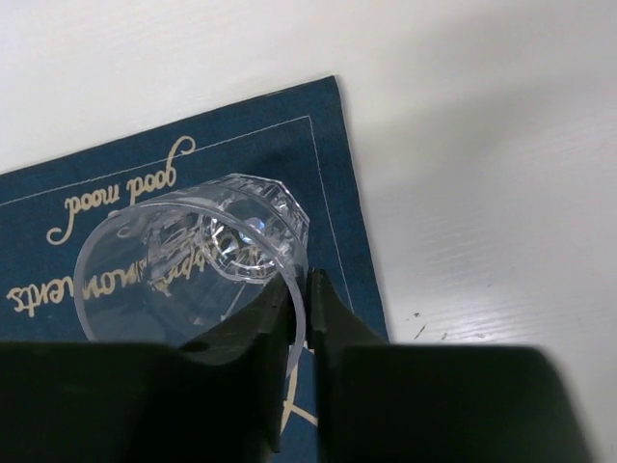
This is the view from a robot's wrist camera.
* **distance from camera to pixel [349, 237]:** 223 millimeters
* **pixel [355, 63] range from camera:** 206 millimeters
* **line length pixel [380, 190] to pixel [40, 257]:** 223 millimeters
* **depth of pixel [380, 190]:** 217 millimeters
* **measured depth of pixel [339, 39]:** 205 millimeters
